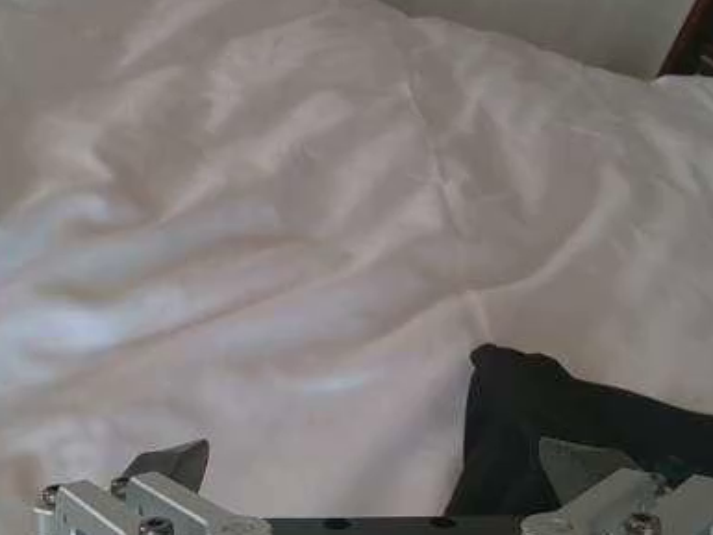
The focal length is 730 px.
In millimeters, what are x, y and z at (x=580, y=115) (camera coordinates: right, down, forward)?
(291, -197, 962)

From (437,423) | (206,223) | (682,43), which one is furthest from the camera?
(682,43)

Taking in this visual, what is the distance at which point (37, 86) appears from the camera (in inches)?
22.75

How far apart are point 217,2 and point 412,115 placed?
0.34 m

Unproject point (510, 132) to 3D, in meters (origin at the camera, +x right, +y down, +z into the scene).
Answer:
(0.174, -0.153, 0.837)

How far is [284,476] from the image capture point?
0.34 m

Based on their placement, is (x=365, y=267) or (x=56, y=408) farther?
(x=365, y=267)

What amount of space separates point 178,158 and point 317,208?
0.374 feet

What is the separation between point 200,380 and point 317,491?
87mm

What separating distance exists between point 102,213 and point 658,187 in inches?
24.48

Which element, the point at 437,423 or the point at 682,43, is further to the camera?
the point at 682,43

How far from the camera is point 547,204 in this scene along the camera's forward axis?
2.271 ft

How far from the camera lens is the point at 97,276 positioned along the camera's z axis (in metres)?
0.41

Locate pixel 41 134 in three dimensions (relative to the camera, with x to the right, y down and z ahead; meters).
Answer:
(-0.223, -0.094, 0.510)

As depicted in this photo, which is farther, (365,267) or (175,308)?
(365,267)

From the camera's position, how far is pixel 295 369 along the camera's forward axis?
0.40m

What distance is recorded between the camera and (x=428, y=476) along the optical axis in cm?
35.4

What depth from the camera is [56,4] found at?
751mm

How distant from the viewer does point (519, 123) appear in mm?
868

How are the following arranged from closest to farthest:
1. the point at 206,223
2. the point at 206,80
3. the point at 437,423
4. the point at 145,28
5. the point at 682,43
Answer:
the point at 437,423 → the point at 206,223 → the point at 206,80 → the point at 145,28 → the point at 682,43

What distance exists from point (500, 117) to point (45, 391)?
0.66m

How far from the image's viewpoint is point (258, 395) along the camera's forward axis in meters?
0.38

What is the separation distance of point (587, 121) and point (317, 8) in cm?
40.4
